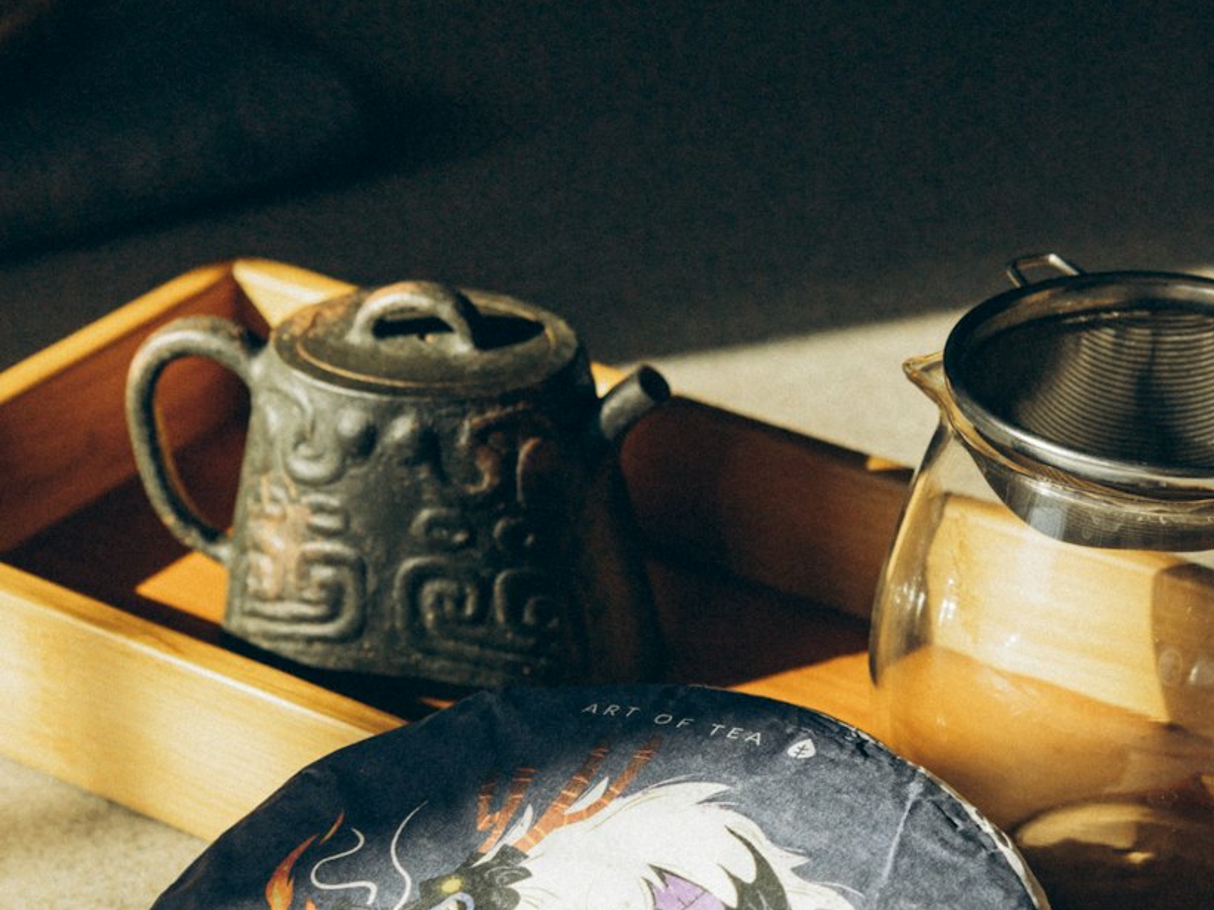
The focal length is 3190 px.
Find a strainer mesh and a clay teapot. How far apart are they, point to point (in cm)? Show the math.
Strainer mesh: at (1164, 386), depth: about 64.7 cm
Clay teapot: at (421, 490), depth: about 67.0 cm
Difference across the image: about 15.4 cm
Depth difference = 67.0 - 64.7 = 2.3 cm
Straight-line distance = sqrt(difference across the image^2 + depth difference^2) = sqrt(15.4^2 + 2.3^2) = 15.6 cm
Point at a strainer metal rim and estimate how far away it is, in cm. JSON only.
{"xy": [1155, 295], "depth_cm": 64.2}
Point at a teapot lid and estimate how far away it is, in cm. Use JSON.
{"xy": [434, 342], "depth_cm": 67.4}
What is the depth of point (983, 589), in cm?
65.0
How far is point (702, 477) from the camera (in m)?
0.762
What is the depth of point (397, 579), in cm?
68.4
